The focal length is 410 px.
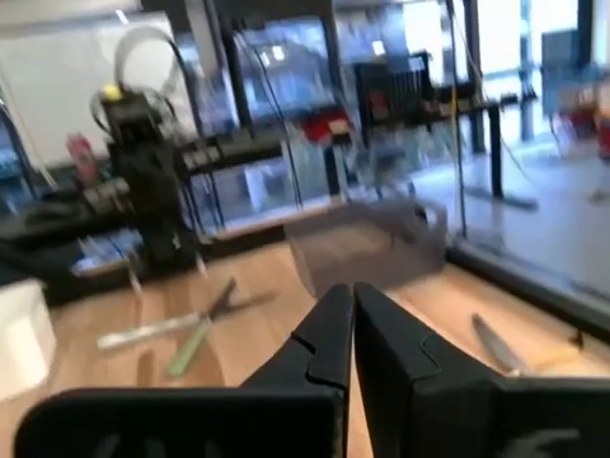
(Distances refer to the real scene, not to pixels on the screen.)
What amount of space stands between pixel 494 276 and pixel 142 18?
321.0 centimetres

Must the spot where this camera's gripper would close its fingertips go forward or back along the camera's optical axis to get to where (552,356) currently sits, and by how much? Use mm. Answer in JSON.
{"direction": "forward", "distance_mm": 246}

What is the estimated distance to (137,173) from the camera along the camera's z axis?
491mm

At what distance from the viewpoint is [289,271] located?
24.69 inches

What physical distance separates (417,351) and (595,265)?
2.556 m

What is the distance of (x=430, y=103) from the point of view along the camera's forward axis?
8.086 ft

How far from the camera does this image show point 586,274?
2.062m

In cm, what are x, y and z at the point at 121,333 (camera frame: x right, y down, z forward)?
(-23.6, 13.5, 53.2)

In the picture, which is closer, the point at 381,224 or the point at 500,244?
the point at 381,224

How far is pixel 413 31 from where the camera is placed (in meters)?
3.821

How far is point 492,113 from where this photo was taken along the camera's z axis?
2.855 metres

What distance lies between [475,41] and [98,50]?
3514 mm

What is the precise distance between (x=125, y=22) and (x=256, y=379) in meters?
3.385

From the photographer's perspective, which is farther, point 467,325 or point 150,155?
point 150,155

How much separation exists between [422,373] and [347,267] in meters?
0.438

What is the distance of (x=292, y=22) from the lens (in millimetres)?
3487

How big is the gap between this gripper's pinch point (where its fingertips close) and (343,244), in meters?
0.577

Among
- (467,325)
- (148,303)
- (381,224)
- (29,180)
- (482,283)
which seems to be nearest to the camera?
(467,325)

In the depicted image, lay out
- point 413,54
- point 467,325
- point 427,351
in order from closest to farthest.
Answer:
point 427,351, point 467,325, point 413,54

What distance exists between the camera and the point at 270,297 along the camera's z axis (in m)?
0.561

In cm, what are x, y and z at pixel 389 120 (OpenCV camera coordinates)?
(49.0, -62.9, 238.4)

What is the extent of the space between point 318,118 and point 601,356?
2558 mm

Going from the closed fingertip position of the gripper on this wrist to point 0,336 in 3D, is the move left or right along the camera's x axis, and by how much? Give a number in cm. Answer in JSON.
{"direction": "left", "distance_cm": 32.0}

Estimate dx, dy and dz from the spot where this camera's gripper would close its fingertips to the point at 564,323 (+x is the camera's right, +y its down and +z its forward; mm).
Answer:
(240, 73, 284)

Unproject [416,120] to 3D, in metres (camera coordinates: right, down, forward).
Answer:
(0.662, -0.646, 2.442)

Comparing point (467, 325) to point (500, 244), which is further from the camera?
point (500, 244)

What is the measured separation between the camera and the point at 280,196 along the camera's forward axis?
3677mm
